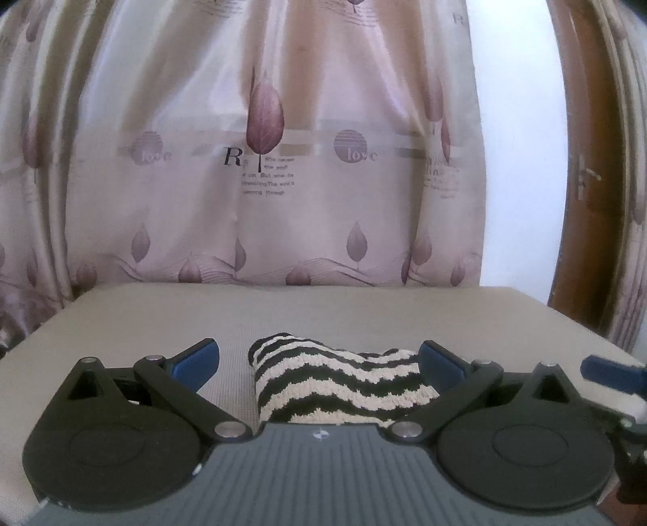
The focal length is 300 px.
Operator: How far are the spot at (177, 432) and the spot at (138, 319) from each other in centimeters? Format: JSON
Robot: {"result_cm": 50.9}
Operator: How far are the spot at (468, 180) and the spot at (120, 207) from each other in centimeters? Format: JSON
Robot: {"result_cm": 85.8}
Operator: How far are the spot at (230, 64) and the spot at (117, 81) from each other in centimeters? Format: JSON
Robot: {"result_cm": 26.0}
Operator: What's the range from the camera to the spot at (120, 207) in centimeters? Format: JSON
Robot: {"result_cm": 57.4}
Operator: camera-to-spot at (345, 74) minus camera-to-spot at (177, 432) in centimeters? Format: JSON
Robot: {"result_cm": 53.5}
